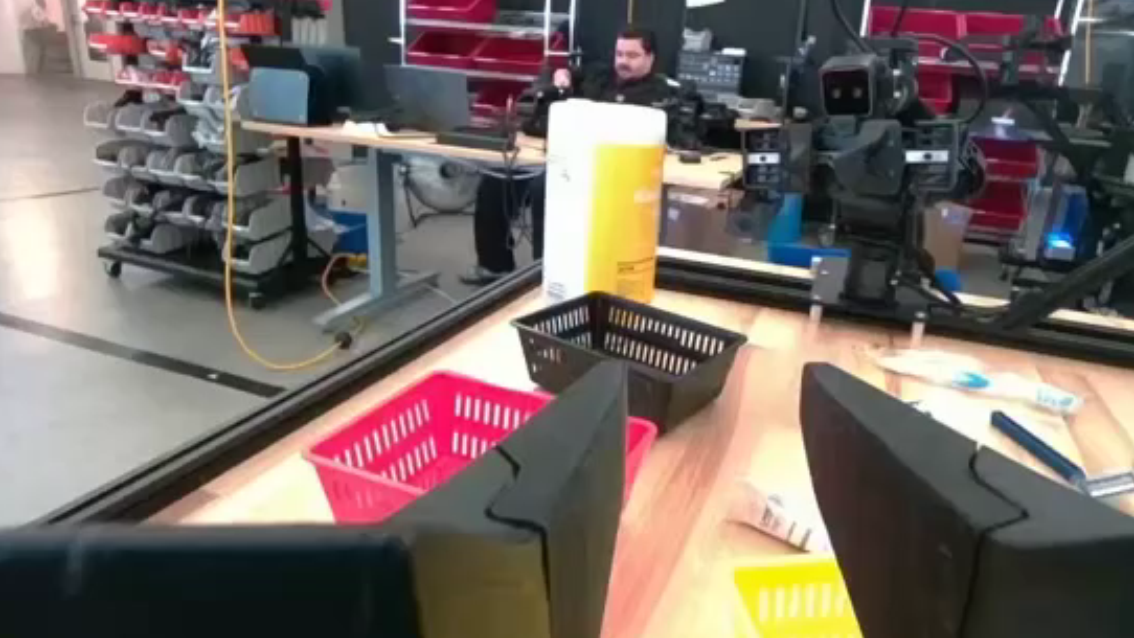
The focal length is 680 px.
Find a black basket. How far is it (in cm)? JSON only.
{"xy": [597, 327], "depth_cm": 59.6}
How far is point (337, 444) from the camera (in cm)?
34.8
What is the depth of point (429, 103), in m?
2.520
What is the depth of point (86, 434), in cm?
186.1
